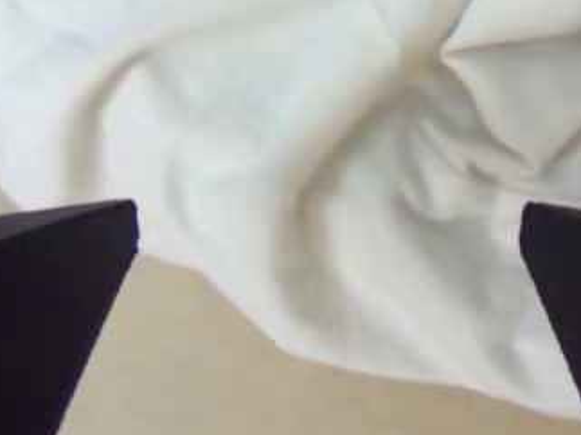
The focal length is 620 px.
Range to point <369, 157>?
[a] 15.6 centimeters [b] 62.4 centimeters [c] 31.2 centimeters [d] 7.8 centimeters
a

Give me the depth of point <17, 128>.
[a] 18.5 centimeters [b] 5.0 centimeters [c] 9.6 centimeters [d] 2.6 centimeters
a

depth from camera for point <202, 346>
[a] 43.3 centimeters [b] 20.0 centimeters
b

